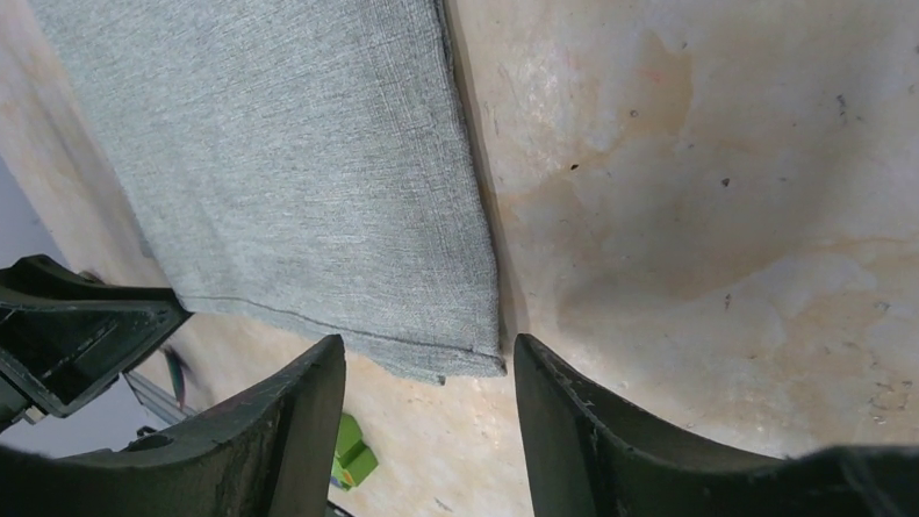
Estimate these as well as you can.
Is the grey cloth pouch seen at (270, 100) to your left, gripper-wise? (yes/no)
Yes
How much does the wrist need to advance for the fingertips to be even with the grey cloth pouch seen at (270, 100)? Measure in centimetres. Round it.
9
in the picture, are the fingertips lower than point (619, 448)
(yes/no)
No
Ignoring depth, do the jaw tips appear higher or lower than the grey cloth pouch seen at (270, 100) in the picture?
Lower
